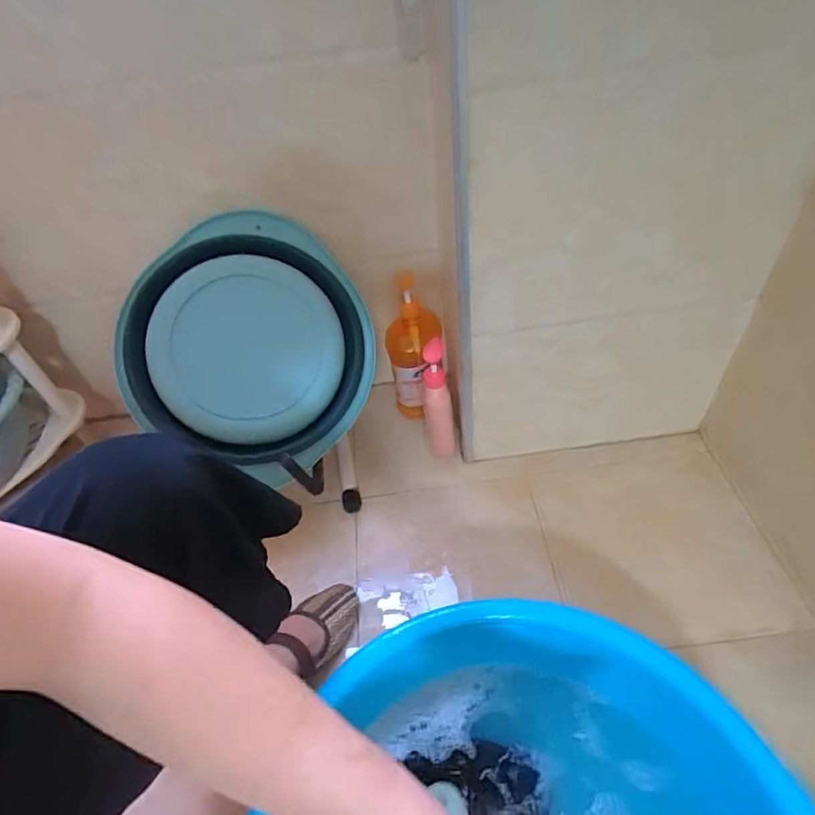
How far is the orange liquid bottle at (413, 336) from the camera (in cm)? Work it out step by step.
Edge pixels: (404, 273), (421, 418)
Actual span ≈ 26.6 cm
Apparent span = √((421 - 404)² + (418 - 273)²) = 146 px
Focal length ≈ 510 px
Depth = focal length × actual span / apparent span = 510 × 26.6 / 146 = 92.9 cm
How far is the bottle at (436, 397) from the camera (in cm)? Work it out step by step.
Edge pixels: (429, 341), (444, 458)
Actual span ≈ 20.3 cm
Apparent span = √((444 - 429)² + (458 - 341)²) = 118 px
Depth = focal length × actual span / apparent span = 510 × 20.3 / 118 = 87.7 cm
